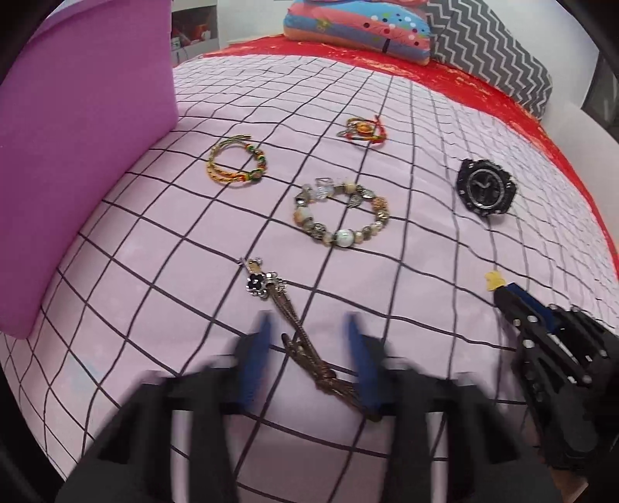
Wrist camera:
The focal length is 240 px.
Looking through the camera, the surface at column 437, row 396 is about 6.3 cm away.
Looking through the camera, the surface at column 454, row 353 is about 11.4 cm away.
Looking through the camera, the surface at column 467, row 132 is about 29.6 cm away.
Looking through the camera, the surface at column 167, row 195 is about 16.0 cm away.
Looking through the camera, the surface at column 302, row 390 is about 10.0 cm away.
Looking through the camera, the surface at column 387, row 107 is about 29.0 cm away.
